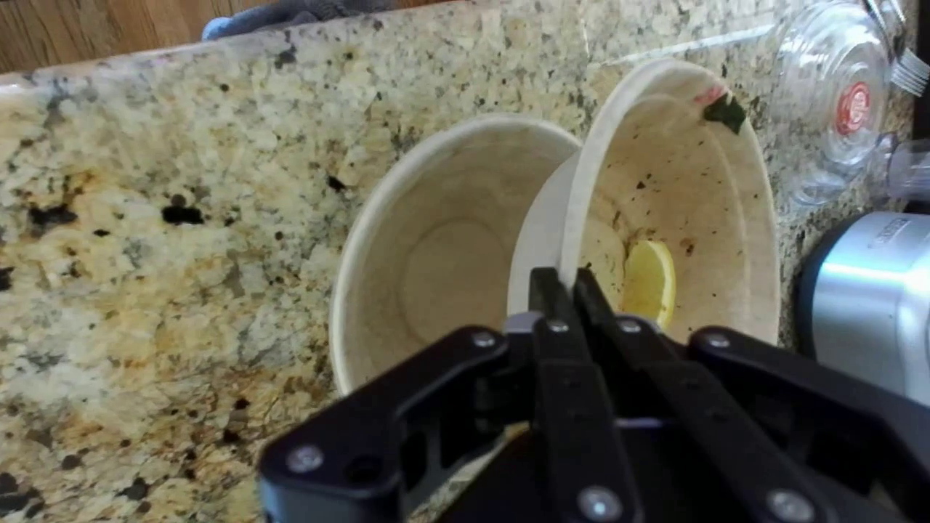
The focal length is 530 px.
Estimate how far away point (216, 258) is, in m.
0.267
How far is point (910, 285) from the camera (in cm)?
51.1
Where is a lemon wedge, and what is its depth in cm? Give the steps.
Location: (650, 266)
Edge pixels: (624, 282), (675, 286)
Apparent size = sqrt((675 - 624)**2 + (286 - 282)**2) = 51 px
True size ~ 2.5 cm
Distance from the camera = focal length * true size / apparent size = 530 * 2.5 / 51 = 26.0 cm
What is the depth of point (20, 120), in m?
0.220
